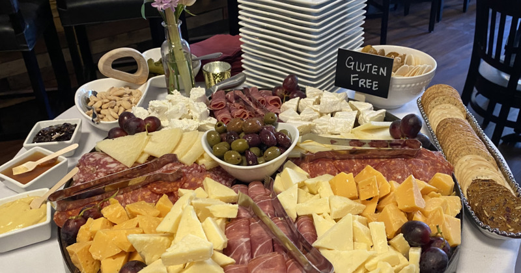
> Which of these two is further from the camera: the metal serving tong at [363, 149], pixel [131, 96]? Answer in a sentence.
When the metal serving tong at [363, 149] and pixel [131, 96] are compared by camera distance, the farther is pixel [131, 96].
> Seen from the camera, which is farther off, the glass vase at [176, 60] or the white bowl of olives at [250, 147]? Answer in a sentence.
Of the glass vase at [176, 60] and the white bowl of olives at [250, 147], the one farther from the camera is the glass vase.
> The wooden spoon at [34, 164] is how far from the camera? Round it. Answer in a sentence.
From where the picture was taken, the wooden spoon at [34, 164] is about 93 centimetres away.
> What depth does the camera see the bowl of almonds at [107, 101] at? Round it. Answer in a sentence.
From where the picture was taken, the bowl of almonds at [107, 101] is about 106 centimetres away.
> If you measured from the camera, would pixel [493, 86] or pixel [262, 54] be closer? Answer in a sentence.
Between pixel [493, 86] and pixel [262, 54], the lens is nearest to pixel [262, 54].
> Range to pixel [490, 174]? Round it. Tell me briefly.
Pixel [490, 174] is at a depth of 84 centimetres.
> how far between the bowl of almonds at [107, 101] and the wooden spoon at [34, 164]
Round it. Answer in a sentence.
From the bowl of almonds at [107, 101] to the wooden spoon at [34, 164] it is 19 centimetres.
